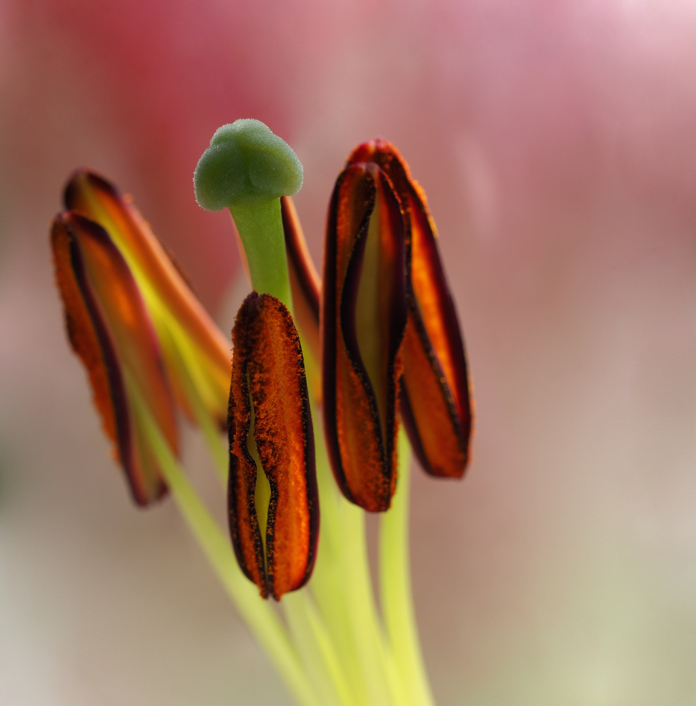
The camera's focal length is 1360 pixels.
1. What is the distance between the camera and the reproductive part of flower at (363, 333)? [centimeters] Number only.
8.0
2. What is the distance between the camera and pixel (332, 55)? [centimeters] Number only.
9.4
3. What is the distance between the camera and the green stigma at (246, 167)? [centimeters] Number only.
7.1
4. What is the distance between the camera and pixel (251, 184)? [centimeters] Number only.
7.1
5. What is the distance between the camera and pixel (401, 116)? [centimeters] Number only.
9.6
